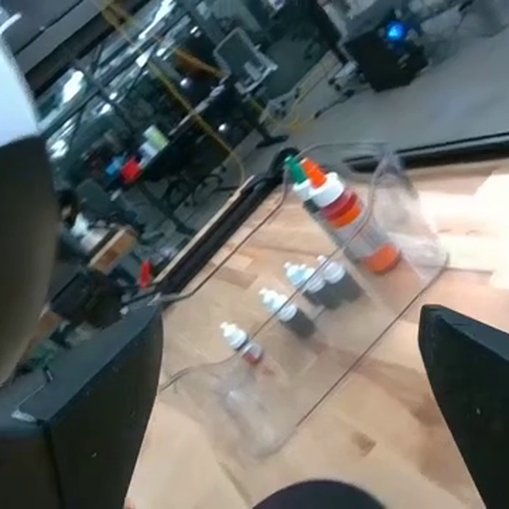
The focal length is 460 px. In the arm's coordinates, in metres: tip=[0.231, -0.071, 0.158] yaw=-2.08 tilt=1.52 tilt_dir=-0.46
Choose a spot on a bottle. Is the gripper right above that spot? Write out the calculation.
Bottle: pixel (290, 316)
Going straight down, the gripper lands: below the image
Offset right in the image ≈ -0.087 m
Offset up in the image ≈ 0.234 m
Image right, in the arm's axes = (cos(yaw), sin(yaw)) = (cos(-2.08), sin(-2.08)) = (-0.487, -0.873)
Image up, in the arm's axes = (-sin(yaw), cos(yaw)) = (0.873, -0.487)
Move = offset right * image right + offset up * image up = -0.087 * (-0.487, -0.873) + 0.234 * (0.873, -0.487) = (0.247, -0.038) m
Goal = tip + move = (0.231, -0.071) + (0.247, -0.038) = (0.478, -0.109) m
Length of the move = sqrt(0.247^2 + (-0.038)^2) = 0.250 m
Lined up (within 0.02 m)? 0.250 >= 0.02, so no
